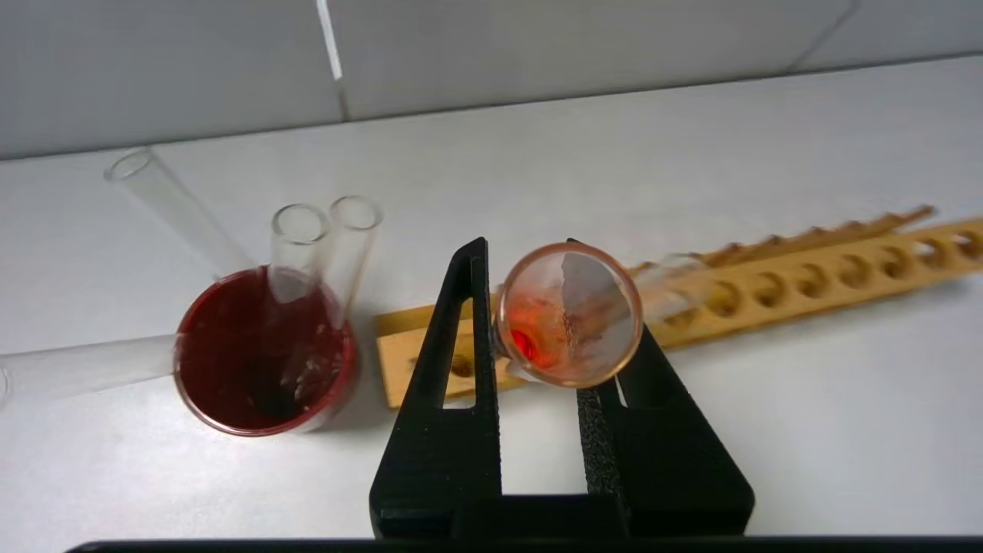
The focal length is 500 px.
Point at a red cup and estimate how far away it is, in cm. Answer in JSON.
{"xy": [243, 344], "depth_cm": 26.9}
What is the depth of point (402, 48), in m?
0.324
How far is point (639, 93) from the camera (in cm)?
42.6
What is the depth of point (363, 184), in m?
0.368
